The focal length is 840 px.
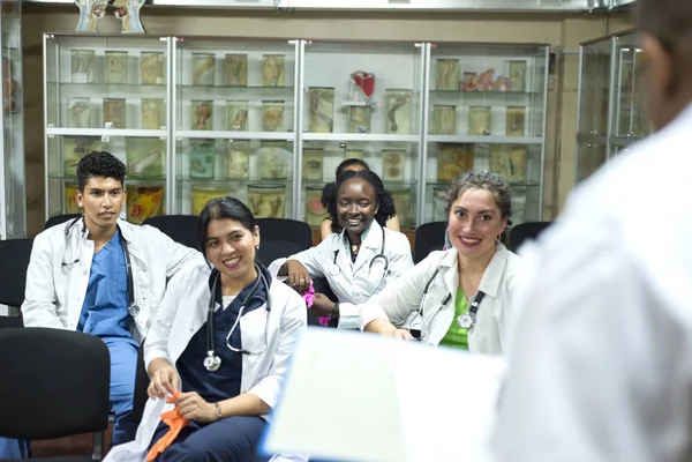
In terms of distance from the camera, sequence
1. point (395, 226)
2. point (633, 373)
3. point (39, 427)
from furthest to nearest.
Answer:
1. point (395, 226)
2. point (39, 427)
3. point (633, 373)

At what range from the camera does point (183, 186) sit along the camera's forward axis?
656cm

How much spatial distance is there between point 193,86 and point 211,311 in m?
3.91

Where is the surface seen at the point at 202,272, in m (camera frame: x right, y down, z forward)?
(-0.51, 0.15, 3.02)

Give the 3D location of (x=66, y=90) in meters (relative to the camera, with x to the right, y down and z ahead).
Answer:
(-2.14, -1.07, 6.44)

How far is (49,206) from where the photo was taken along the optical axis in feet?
21.3

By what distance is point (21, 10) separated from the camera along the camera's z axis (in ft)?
20.9

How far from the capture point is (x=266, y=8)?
654cm

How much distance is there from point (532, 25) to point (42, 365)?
195 inches

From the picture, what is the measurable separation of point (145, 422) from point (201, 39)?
4.12 metres

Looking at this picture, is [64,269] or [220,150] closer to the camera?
[64,269]

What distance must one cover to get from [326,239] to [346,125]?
2392 mm

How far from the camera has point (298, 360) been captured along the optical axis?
3.32 feet

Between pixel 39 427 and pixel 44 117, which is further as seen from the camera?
pixel 44 117

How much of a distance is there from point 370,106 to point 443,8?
36.3 inches

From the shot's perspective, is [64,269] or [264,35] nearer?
[64,269]

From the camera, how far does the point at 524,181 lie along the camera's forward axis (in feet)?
21.6

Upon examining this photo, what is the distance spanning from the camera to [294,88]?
6.39 m

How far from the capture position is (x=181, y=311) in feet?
9.56

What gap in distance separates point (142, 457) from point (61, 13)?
481 cm

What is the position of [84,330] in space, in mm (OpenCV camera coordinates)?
(-1140, 435, 3680)

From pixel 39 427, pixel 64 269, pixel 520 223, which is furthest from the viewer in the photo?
pixel 520 223

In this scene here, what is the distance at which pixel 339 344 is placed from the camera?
3.43ft
